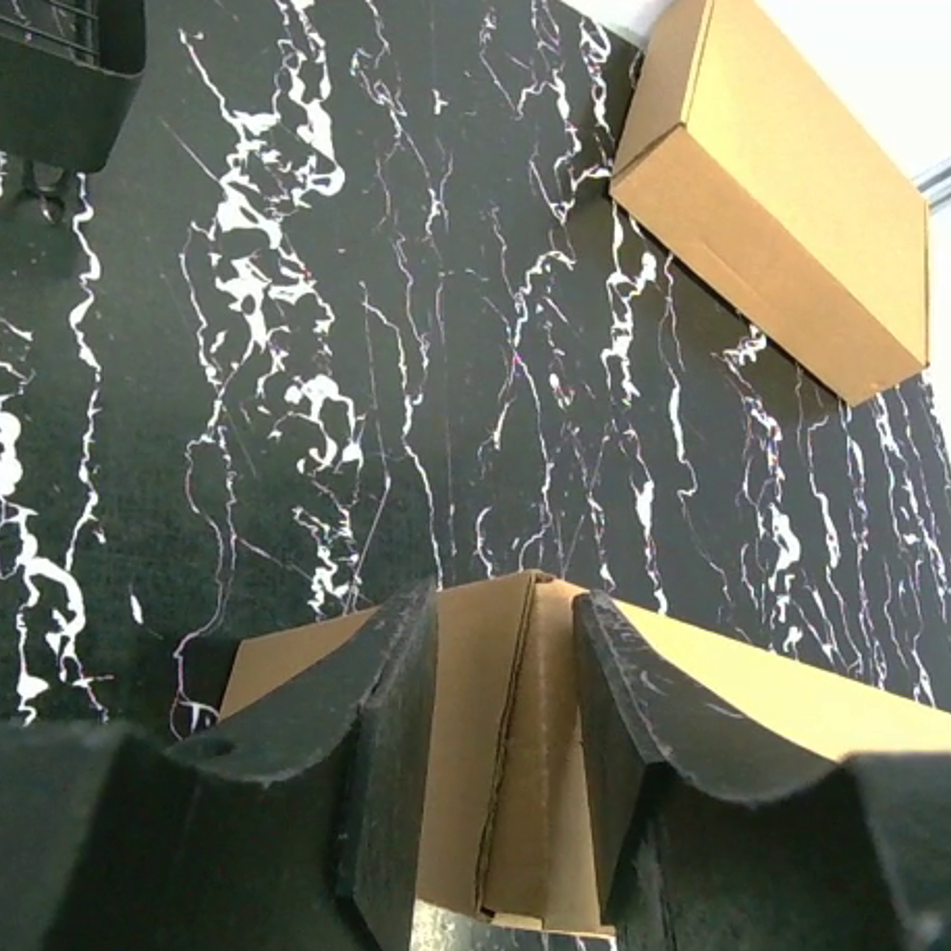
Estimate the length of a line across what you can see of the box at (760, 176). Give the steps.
True size ≈ 28.2 cm
Endpoints: (644, 60), (929, 345)
Size in pixels = √((929 − 644)² + (345 − 60)²) = 403 px
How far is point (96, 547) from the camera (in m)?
0.275
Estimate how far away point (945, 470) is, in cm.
68.3
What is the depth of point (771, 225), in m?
0.496
